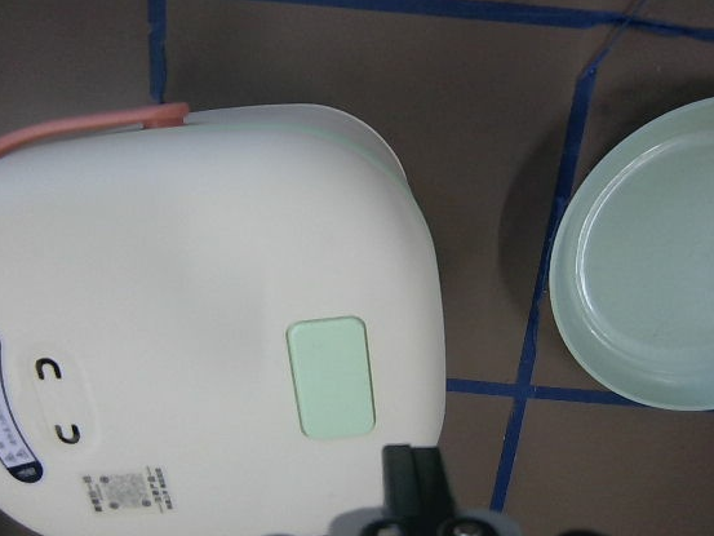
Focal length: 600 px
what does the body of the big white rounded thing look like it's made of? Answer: it looks like smooth plastic.
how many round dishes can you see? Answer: just one
Looking at this photo, would you say the point at (400,128) is nearer to the camera than the point at (174,252)? Return a boolean. Answer: false
the depth at the button at (331,379)? (in centimeters) Just the number. Answer: 19.8
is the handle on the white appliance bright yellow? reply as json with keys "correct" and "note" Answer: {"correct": false, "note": "the handle is a reddish coral colour, not yellow"}
Using depth, how far is the point at (400,128) from the button at (331,379)? (in centimeters) Just the number. Answer: 19.7
What depth would a depth sensor at the camera report for the point at (47,298)? (in centimeters) Just the number. Answer: 19.1
